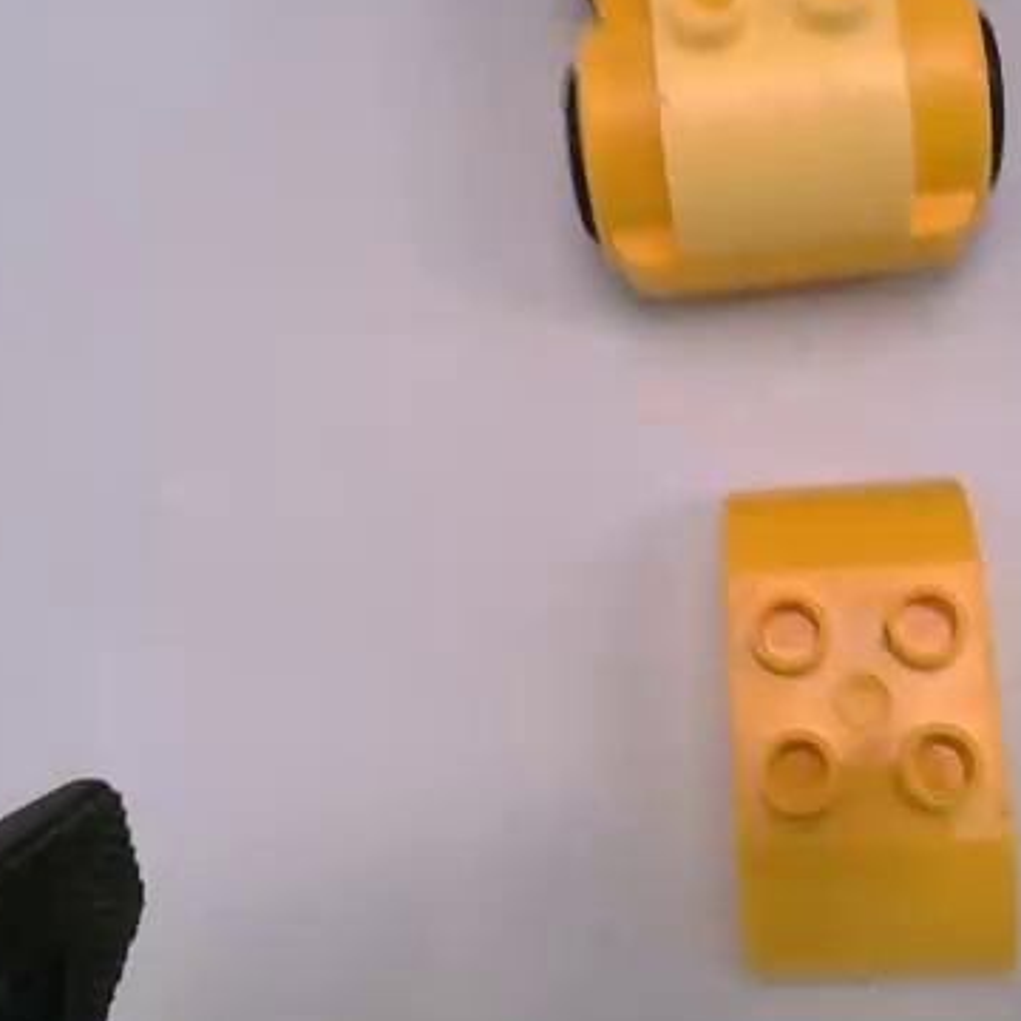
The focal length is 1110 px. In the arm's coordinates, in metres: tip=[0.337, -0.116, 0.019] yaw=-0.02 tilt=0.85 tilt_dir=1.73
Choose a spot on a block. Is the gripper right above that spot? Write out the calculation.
Block: at (872, 866)
Where the gripper would land: (728, 847)
Offset right in the image ≈ 0.016 m
Offset up in the image ≈ -0.002 m
Image right, in the arm's axes = (cos(yaw), sin(yaw)) = (cos(-0.02), sin(-0.02)) = (1.000, -0.020)
Image up, in the arm's axes = (-sin(yaw), cos(yaw)) = (0.020, 1.000)
Move = offset right · image right + offset up · image up = 0.016 · (1.000, -0.020) + (-0.002) · (0.020, 1.000) = (0.016, -0.002) m
Target = tip + move = (0.337, -0.116) + (0.016, -0.002) = (0.353, -0.118) m
Length of the move = √(0.016² + (-0.002)²) = 0.016 m
Lined up (within 0.02 m)? 0.016 < 0.02, so yes
